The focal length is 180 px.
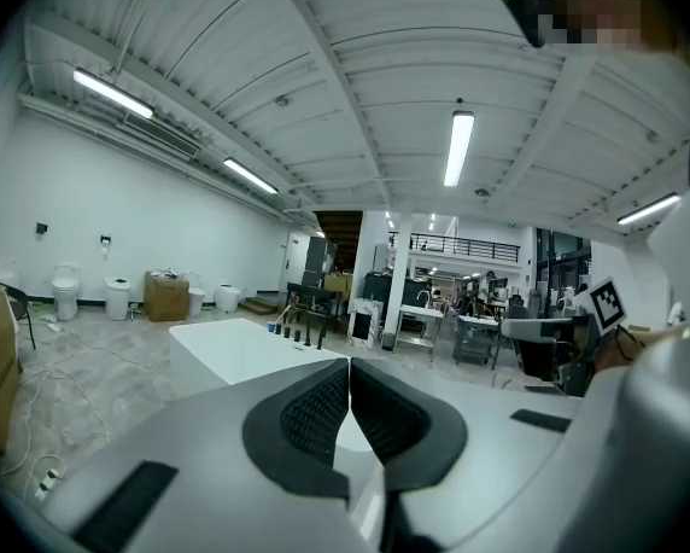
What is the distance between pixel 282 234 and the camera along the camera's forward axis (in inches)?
213.32

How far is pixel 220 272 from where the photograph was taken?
3699mm

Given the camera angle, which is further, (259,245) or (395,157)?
(259,245)

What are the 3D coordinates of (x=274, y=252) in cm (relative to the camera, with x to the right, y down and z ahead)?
(-210.0, -69.1, 519.8)

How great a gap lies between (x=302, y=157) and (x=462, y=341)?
4.114 metres

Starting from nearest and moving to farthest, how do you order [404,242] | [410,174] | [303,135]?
[303,135]
[410,174]
[404,242]

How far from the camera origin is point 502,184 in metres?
2.037

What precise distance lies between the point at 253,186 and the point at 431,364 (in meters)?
5.080

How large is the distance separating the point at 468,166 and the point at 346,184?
7.030 feet

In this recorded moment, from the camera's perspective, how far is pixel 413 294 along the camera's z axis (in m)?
3.381

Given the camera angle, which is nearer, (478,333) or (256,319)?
(478,333)

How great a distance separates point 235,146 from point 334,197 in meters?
2.345

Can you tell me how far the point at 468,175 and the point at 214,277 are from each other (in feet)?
17.105

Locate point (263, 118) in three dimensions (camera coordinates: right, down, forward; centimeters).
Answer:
(-104.1, -198.6, 174.6)

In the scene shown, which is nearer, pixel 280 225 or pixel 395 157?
pixel 395 157

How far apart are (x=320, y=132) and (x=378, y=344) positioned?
3.551 meters

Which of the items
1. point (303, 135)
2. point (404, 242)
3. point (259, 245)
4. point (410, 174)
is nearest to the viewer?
point (303, 135)

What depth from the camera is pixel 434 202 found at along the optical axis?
126.14 inches

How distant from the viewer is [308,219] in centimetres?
507.8

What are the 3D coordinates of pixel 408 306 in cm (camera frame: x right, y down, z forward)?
(120.5, 57.0, 335.6)

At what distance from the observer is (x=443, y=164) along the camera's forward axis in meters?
2.152

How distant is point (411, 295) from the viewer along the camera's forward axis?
338.0 cm

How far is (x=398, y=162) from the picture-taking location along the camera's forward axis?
2361mm
